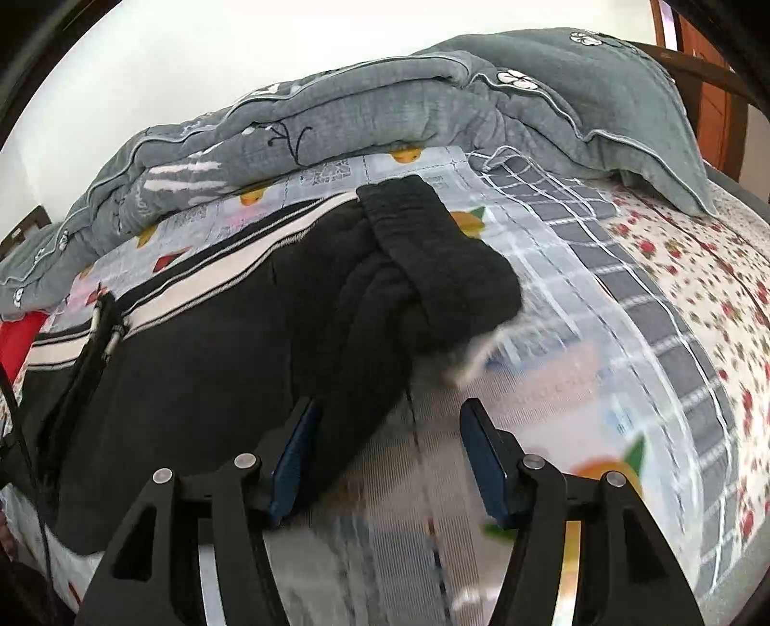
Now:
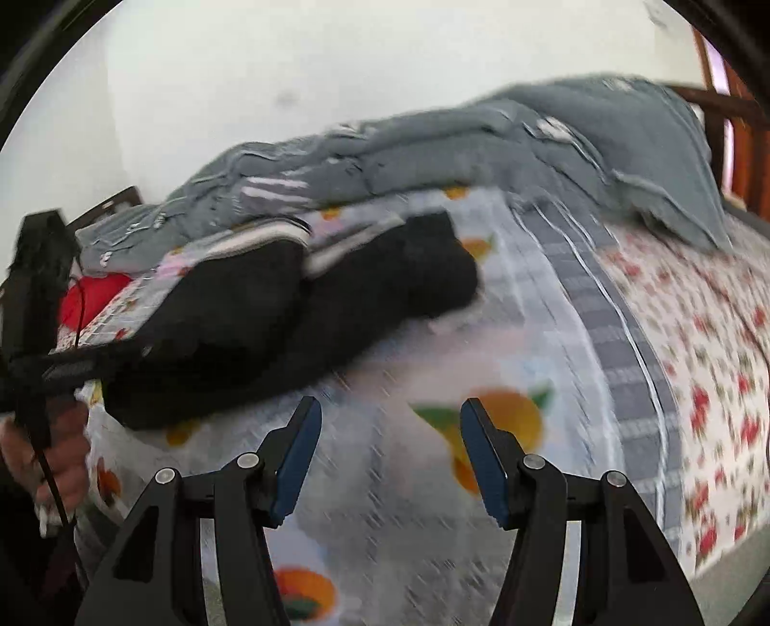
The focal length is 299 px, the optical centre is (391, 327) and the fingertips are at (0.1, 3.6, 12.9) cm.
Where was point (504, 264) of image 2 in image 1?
[515, 251]
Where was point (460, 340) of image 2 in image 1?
[504, 381]
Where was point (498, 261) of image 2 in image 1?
[502, 246]
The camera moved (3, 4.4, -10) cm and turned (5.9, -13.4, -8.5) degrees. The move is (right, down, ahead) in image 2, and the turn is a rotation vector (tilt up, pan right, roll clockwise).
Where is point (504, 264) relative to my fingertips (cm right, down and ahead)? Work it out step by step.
Same point in image 1: (515, 251)
Lens distortion: small
With the camera's turn undone = (515, 251) rotated by (-5.9, 13.4, 8.5) degrees = (613, 302)
Parallax in x = 613 - 504 = 109 px
Pixels from centre = 613 - 391 = 222 px
Depth = (focal length * move right - pixels from centre * move ahead) / parallax = (299 * 3 - 222 * (-10)) / 109 = (897 - (-2220)) / 109 = 3117 / 109 = 28.6 cm
Right of the camera ≈ 11.6 cm
Down from the camera ≈ -6.5 cm
Offset = (right, down, depth) - fingertips = (11.6, -6.5, 28.6) - (0.1, 3.6, 12.9) = (11.5, -10.1, 15.7) cm
If I closed now, would that point be between the fingertips? no
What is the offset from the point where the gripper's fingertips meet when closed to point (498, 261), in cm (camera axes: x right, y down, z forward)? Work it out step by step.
Same point in image 1: (502, 246)
Lens distortion: small
With the camera's turn undone = (502, 246) rotated by (-5.9, 13.4, 8.5) degrees = (597, 295)
Parallax in x = 597 - 498 = 99 px
Pixels from centre = 597 - 391 = 206 px
Depth = (focal length * move right - pixels from centre * move ahead) / parallax = (299 * 3 - 206 * (-10)) / 99 = (897 - (-2060)) / 99 = 2957 / 99 = 29.9 cm
Right of the camera ≈ 11.4 cm
Down from the camera ≈ -7.1 cm
Offset = (right, down, depth) - fingertips = (11.4, -7.1, 29.9) - (0.1, 3.6, 12.9) = (11.3, -10.7, 17.0) cm
If I closed now, would that point be between the fingertips? no
